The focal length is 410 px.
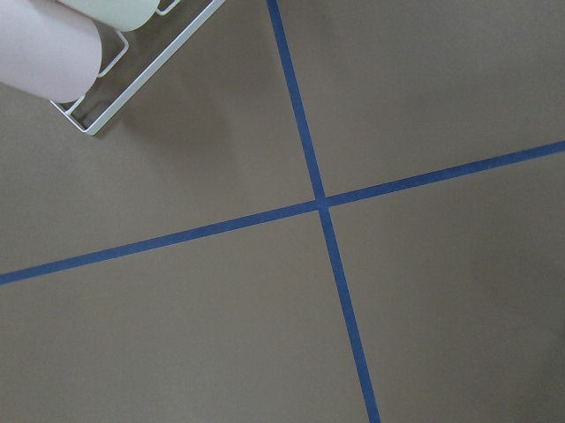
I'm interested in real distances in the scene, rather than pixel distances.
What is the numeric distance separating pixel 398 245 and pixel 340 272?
60mm

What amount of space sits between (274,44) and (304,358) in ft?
0.992

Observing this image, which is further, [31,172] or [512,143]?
[31,172]

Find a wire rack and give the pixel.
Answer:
(132, 79)

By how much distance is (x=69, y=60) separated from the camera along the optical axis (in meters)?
0.300

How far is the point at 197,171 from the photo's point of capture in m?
0.399

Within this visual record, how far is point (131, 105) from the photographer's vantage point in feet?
1.331

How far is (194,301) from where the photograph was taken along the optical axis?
39.5cm

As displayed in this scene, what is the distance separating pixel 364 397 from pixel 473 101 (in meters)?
0.295

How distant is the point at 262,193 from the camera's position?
1.293 ft

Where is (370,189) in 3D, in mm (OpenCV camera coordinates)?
(82, -23, 388)

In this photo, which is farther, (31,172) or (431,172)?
(31,172)

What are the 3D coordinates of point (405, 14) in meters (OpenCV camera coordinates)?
(0.117, -0.191, 0.392)

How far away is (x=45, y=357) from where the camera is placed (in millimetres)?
402

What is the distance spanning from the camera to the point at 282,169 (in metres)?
0.394

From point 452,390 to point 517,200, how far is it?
7.30 inches

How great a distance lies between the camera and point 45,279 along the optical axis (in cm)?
40.5
